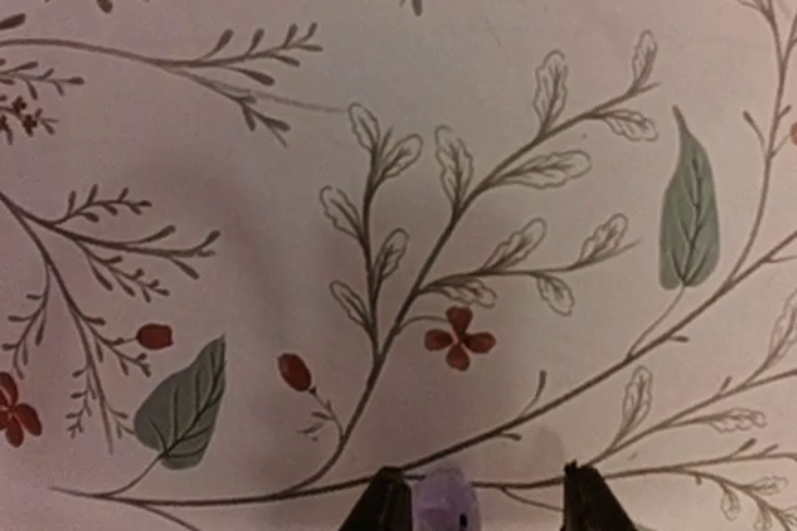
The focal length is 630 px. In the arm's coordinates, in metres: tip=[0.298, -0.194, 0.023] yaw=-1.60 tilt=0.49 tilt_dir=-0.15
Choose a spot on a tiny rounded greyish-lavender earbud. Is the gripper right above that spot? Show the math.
Tiny rounded greyish-lavender earbud: at (449, 524)
Where the gripper would land: (482, 443)
Offset right in the picture ≈ -0.007 m
Offset up in the picture ≈ -0.018 m
Picture right, in the arm's axes = (cos(yaw), sin(yaw)) = (cos(-1.60), sin(-1.60)) = (-0.029, -1.000)
Picture up, in the arm's axes = (-sin(yaw), cos(yaw)) = (1.000, -0.029)
Move = offset right × picture right + offset up × picture up = -0.007 × (-0.029, -1.000) + (-0.018) × (1.000, -0.029) = (-0.018, 0.008) m
Target = tip + move = (0.298, -0.194) + (-0.018, 0.008) = (0.280, -0.186) m
Length of the move = √((-0.018)² + 0.008²) = 0.01970 m
Lined up (within 0.02 m)? 0.01970 < 0.02, so yes
